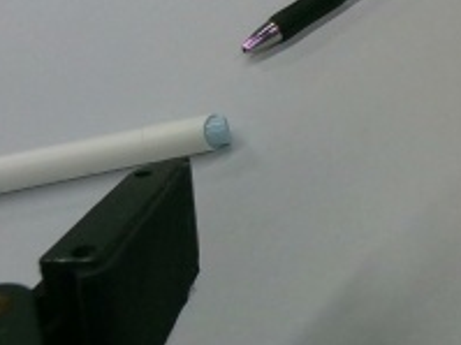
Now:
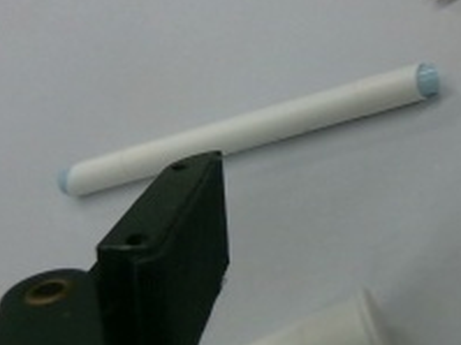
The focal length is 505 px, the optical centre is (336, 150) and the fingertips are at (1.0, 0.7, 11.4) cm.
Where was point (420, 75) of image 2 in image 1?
[211, 125]
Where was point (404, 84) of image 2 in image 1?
[193, 133]
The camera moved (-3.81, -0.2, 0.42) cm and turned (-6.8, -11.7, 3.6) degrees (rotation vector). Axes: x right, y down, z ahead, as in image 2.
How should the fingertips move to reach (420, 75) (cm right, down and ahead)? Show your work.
Same point in image 1: (211, 125)
Lens distortion: small
Corrected for the turn = (211, 125) rotated by (6.8, 11.7, -3.6) degrees = (313, 70)
Disparity in x = 313 − 420 = -107 px
Pixels from centre = 313 − 336 = -23 px
Depth = (focal length × move right − pixels from centre × move ahead) / disparity = (505 × (-3.81) − (-23) × 0.42) / (-107) = (-1924.05 − (-9.66)) / (-107) = -1914.39 / (-107) = 17.9 cm
Right of the camera = (x − centre x) × depth / focal length = (420 − 336) × 17.9 / 505 = 3.0 cm
Down from the camera = (y − centre y) × depth / focal length = (75 − 150) × 17.9 / 505 = -2.7 cm
From the fingertips = (right, down, depth) − fingertips = (3.0, -2.7, 17.9) − (1.0, 0.7, 11.4) = (2.0, -3.4, 6.5) cm
Between the fingers? no
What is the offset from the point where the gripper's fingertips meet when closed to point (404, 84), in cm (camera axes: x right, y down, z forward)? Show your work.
Same point in image 1: (193, 133)
Lens distortion: small
Corrected for the turn = (193, 133) rotated by (6.8, 11.7, -3.6) degrees = (296, 80)
Disparity in x = 296 − 404 = -108 px
Pixels from centre = 296 − 336 = -40 px
Depth = (focal length × move right − pixels from centre × move ahead) / disparity = (505 × (-3.81) − (-40) × 0.42) / (-108) = (-1924.05 − (-16.8)) / (-108) = -1907.25 / (-108) = 17.7 cm
Right of the camera = (x − centre x) × depth / focal length = (404 − 336) × 17.7 / 505 = 2.4 cm
Down from the camera = (y − centre y) × depth / focal length = (84 − 150) × 17.7 / 505 = -2.3 cm
From the fingertips = (right, down, depth) − fingertips = (2.4, -2.3, 17.7) − (1.0, 0.7, 11.4) = (1.4, -3.0, 6.3) cm
Between the fingers? no
